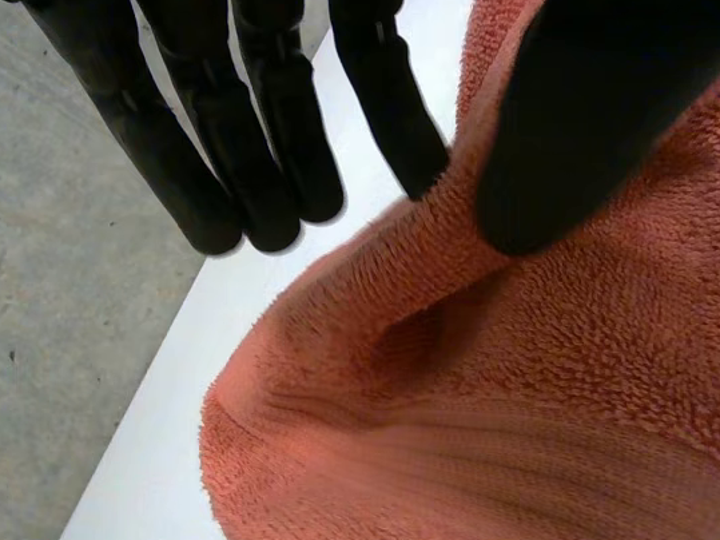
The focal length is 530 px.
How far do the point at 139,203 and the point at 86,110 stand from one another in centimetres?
9.1

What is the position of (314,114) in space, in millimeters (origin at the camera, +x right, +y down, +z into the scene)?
(-12, -41, 138)

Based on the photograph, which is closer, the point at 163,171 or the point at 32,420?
the point at 163,171

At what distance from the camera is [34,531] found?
40.6 centimetres

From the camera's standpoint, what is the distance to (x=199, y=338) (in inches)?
15.71

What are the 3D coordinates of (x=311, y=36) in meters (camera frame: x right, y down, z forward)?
(-0.055, -0.268, 0.596)

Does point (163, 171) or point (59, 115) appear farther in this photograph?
point (59, 115)

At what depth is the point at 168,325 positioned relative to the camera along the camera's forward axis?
478 mm

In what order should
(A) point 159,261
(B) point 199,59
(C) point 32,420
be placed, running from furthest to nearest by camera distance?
(A) point 159,261 → (C) point 32,420 → (B) point 199,59

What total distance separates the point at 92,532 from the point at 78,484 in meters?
0.08

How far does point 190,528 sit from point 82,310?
0.837ft

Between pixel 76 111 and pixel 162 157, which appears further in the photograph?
pixel 76 111

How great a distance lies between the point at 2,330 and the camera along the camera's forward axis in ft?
1.32

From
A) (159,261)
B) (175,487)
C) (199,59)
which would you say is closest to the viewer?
(199,59)

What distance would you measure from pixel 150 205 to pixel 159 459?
0.24 metres

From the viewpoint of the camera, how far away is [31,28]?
42.9 centimetres

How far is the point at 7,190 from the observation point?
0.41 meters

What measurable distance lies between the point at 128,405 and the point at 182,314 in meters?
0.09

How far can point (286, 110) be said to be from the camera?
0.14 metres

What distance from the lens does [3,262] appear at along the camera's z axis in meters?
0.41

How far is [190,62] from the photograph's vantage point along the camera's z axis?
0.12m

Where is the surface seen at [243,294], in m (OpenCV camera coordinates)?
(-0.083, 0.018, 0.375)

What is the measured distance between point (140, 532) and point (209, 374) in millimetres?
97
